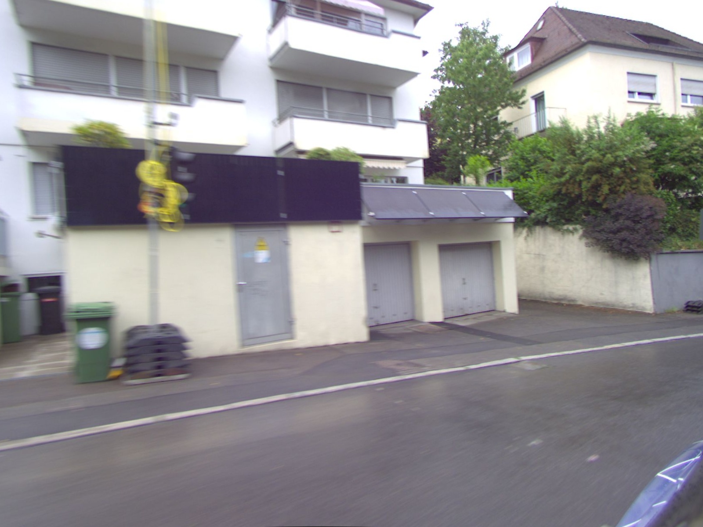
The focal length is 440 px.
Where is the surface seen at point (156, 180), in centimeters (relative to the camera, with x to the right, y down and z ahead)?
(-278, -113, 600)

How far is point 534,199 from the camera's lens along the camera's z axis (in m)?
16.2

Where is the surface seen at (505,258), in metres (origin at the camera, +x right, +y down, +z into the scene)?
(4.50, -0.15, 13.13)

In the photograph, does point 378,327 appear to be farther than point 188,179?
Yes

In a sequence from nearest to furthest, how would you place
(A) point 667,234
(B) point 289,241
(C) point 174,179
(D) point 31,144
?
(C) point 174,179
(B) point 289,241
(D) point 31,144
(A) point 667,234

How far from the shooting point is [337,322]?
27.9ft

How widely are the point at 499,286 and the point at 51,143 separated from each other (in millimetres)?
12503

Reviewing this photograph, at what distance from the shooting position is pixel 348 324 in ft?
28.5

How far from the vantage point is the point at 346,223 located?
871cm

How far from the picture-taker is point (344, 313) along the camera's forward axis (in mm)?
8605

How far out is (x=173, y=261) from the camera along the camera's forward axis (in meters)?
6.88

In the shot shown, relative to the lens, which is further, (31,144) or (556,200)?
(556,200)

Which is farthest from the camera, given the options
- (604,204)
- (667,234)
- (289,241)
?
(604,204)

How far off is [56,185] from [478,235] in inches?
400

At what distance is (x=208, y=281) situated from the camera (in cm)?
721

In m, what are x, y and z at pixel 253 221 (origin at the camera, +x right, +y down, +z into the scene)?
(-1.76, -0.72, 7.65)

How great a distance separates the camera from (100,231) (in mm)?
6315

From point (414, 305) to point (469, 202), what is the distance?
9.65ft

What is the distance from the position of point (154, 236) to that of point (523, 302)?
13.1 metres

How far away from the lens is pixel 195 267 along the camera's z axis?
23.2 ft

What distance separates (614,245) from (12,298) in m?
16.1

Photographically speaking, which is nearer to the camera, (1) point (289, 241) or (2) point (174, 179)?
(2) point (174, 179)

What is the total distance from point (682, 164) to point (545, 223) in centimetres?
421
